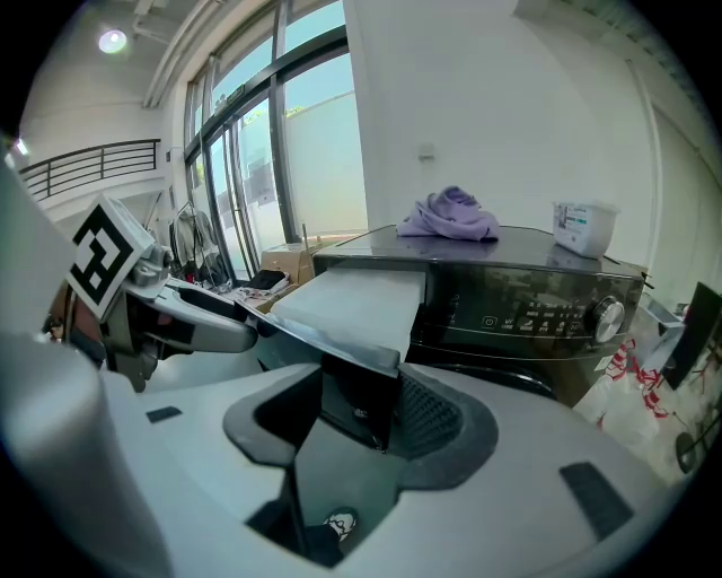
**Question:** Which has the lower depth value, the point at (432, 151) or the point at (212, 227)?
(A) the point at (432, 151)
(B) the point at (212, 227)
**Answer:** (A) the point at (432, 151)

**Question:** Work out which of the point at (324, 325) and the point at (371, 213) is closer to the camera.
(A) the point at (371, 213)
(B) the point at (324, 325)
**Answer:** (B) the point at (324, 325)

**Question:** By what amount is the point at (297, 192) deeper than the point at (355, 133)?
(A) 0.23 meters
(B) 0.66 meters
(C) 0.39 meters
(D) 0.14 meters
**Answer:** (C) 0.39 meters

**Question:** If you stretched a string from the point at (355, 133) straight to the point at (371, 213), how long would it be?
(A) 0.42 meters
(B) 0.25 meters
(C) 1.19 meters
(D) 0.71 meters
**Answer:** (D) 0.71 meters

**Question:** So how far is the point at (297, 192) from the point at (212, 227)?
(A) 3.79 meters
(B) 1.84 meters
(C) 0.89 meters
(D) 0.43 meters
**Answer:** (B) 1.84 meters

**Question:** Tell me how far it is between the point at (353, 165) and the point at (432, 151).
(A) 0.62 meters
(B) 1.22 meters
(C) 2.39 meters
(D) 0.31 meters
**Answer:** (A) 0.62 meters

